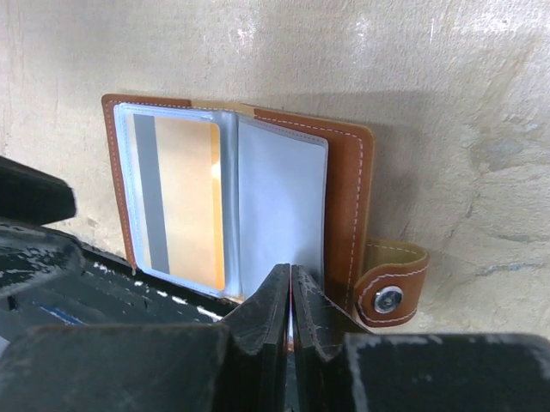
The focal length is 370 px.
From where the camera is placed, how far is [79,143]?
0.235m

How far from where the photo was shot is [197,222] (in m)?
0.185

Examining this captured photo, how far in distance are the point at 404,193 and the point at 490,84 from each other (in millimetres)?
48

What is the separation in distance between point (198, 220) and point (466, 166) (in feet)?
0.393

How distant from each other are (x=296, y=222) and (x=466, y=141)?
6.9cm

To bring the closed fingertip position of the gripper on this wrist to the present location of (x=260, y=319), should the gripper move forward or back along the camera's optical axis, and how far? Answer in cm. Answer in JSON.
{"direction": "back", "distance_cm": 6.1}

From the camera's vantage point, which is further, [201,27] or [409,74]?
[201,27]

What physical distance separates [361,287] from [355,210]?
2.7 cm

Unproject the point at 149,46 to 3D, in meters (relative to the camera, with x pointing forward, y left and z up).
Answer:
(0.185, 0.061, 0.077)

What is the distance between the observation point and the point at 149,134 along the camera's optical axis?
0.182 m

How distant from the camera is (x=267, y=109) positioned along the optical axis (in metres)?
0.159

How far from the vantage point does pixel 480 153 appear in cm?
12.7

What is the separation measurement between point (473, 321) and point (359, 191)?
0.245 ft

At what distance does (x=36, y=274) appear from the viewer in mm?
114

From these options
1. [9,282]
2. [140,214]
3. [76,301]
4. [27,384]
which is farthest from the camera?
[76,301]

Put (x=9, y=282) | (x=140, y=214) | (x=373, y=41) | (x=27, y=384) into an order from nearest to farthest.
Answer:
(x=27, y=384) < (x=9, y=282) < (x=373, y=41) < (x=140, y=214)

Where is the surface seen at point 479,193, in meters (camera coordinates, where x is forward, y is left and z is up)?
(0.131, -0.074, 0.005)

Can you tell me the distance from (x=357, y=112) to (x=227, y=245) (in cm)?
8.6

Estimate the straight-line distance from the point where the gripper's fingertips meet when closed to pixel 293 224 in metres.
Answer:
0.021

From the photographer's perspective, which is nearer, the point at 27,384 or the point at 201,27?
the point at 27,384

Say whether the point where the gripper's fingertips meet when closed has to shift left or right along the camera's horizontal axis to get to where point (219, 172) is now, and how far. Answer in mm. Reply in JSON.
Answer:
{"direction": "left", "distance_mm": 30}

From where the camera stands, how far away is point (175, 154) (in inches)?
6.98

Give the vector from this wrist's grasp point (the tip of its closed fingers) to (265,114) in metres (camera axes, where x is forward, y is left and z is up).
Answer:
(0.005, 0.010, 0.065)

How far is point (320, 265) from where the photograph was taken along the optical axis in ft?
0.470

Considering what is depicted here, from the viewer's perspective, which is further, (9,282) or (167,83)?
(167,83)

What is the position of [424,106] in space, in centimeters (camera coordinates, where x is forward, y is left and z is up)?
(13.1, -5.4, 3.6)

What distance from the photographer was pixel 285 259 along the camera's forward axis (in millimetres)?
158
